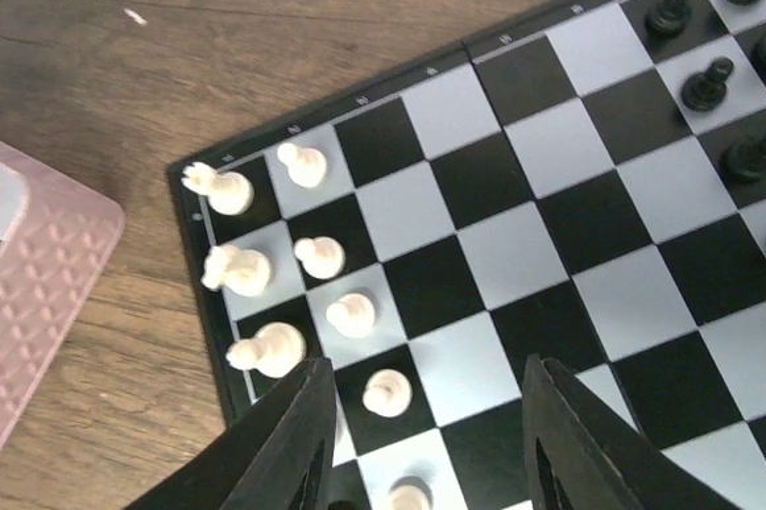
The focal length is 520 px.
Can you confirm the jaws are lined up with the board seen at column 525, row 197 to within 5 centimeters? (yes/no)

Yes.

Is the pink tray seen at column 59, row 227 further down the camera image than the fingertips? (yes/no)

No.

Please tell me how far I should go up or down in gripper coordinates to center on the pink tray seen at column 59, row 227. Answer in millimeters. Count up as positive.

-25

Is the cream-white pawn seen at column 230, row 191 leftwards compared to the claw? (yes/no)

Yes.

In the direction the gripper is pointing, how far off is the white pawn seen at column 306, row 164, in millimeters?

118

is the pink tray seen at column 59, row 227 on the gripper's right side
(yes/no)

No.

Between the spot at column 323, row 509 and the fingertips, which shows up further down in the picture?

The spot at column 323, row 509.

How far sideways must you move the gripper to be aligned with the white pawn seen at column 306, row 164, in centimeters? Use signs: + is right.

-4.8

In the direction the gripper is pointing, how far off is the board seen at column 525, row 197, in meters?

0.108

